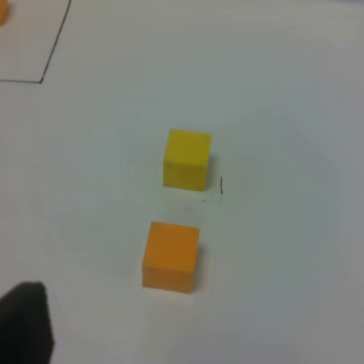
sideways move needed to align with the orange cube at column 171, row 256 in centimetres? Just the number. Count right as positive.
-1.1
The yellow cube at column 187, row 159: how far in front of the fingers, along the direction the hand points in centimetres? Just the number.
29.9
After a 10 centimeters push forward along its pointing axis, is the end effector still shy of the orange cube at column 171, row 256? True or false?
True.
